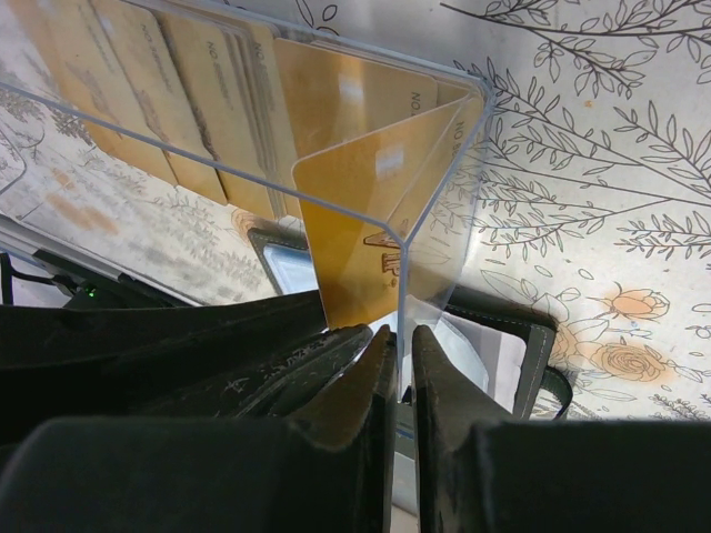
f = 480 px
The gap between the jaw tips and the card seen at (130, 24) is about 14.1 centimetres.
